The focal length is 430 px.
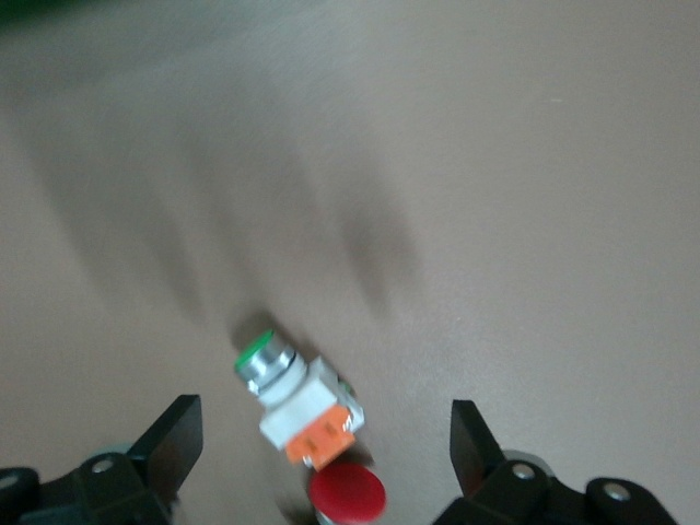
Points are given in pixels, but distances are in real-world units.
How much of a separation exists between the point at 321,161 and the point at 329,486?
0.519 feet

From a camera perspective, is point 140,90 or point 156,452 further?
point 140,90

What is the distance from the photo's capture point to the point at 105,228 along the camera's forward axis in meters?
0.203

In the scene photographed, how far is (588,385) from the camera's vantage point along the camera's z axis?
8.83 inches

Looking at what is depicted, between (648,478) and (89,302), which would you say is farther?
(648,478)

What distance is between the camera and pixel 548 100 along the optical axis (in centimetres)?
20.2

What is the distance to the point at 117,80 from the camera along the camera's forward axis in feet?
0.635

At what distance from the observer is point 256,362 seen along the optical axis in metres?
0.189

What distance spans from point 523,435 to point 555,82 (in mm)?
181

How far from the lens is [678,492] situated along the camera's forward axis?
0.235m

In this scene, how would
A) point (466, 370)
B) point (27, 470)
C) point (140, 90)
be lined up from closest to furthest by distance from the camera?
point (27, 470) < point (140, 90) < point (466, 370)

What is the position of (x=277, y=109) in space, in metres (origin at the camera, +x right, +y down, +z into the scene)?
(-0.036, -0.074, 0.198)

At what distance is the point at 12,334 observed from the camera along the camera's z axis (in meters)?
0.209

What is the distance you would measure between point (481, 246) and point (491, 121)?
6.0 centimetres

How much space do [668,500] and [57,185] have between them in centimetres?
36.1

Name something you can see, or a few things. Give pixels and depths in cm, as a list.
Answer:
- white-bodied button (298, 397): 19.0 cm
- red-capped button (347, 493): 20.5 cm

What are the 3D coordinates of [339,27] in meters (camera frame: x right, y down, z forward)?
(-0.006, -0.110, 0.194)

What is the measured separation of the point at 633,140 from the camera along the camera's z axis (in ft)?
0.676
